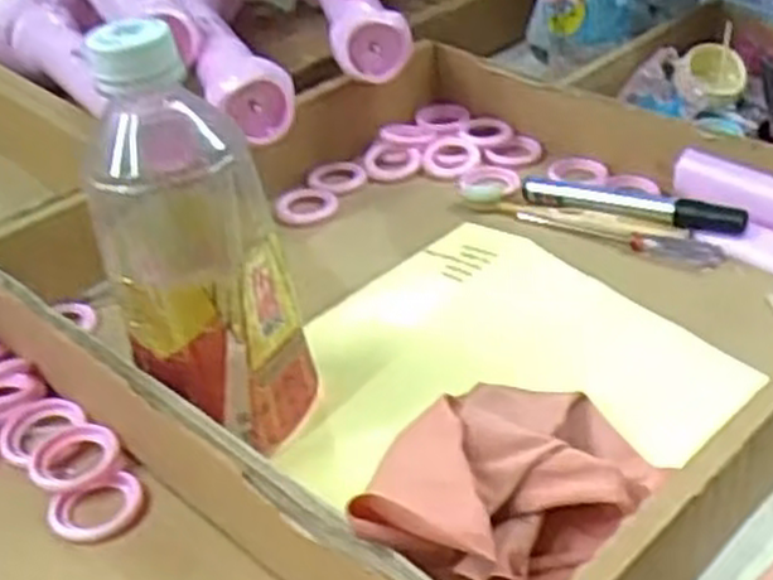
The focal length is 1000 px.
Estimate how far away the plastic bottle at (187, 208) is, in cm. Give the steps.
Endpoints: (132, 18), (256, 450)
Physical size ≈ 18.2 cm
Size in pixels = √((256 - 132)² + (450 - 18)²) = 449 px
Depth = focal length × physical size / size in pixels = 1000 × 18.2 / 449 = 40.5 cm
